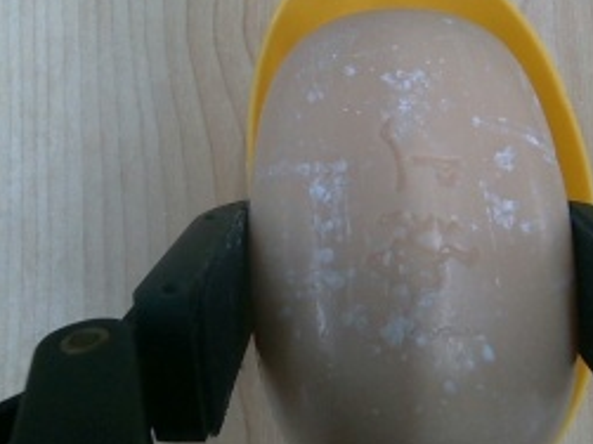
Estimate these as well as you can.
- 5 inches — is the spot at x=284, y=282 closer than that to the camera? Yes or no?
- Yes.
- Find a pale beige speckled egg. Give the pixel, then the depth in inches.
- x=414, y=272, 2.7 inches
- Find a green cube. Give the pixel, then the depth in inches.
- No green cube in view, so I can't say.
